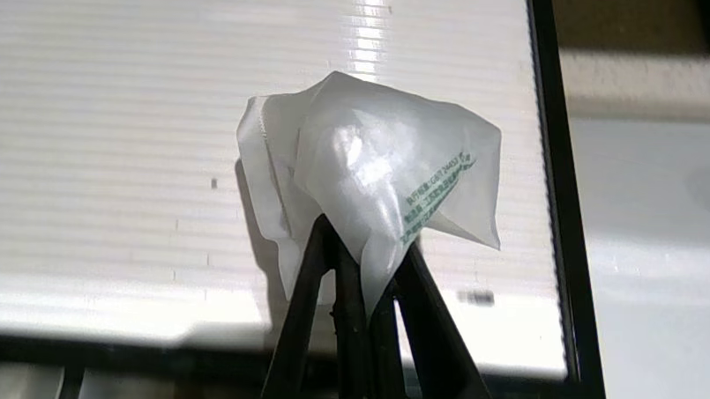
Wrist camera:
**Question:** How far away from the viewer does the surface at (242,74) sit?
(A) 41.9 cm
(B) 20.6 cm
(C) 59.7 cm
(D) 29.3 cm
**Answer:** (B) 20.6 cm

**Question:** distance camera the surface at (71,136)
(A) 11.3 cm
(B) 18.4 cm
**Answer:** (B) 18.4 cm

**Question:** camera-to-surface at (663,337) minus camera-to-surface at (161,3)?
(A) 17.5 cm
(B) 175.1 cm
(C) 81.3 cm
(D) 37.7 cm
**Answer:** (A) 17.5 cm

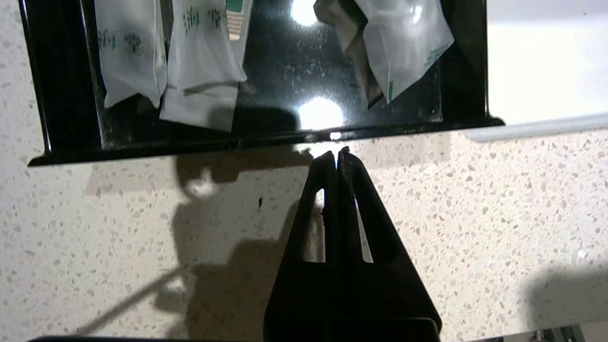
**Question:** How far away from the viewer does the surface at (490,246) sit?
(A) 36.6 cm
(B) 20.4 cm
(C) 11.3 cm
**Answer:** (B) 20.4 cm

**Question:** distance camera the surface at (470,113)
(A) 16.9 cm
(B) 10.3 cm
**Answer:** (A) 16.9 cm

